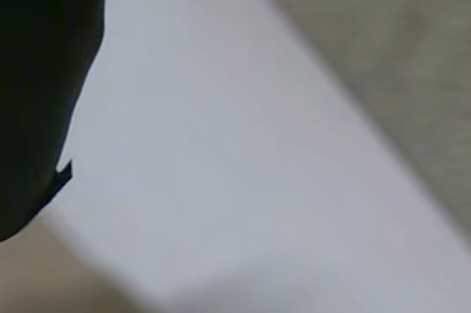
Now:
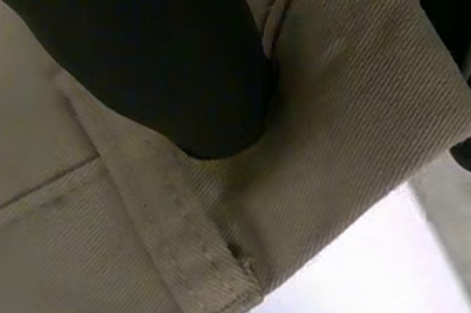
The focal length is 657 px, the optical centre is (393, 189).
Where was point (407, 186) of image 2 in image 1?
[425, 192]
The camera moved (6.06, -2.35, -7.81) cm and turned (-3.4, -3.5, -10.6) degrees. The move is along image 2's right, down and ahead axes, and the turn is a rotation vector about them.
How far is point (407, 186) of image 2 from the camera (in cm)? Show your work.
In image 1: (425, 192)
Lens distortion: small
Corrected for the turn = (425, 192) rotated by (3.4, 3.5, 10.6) degrees = (468, 163)
Disparity in x = 468 - 407 = 61 px
Pixels from centre = 468 - 393 = 75 px
Depth = (focal length × move right - pixels from centre × move ahead) / disparity = (657 × 6.06 - 75 × (-7.81)) / 61 = (3981.42 - (-585.75)) / 61 = 4567.17 / 61 = 74.9 cm
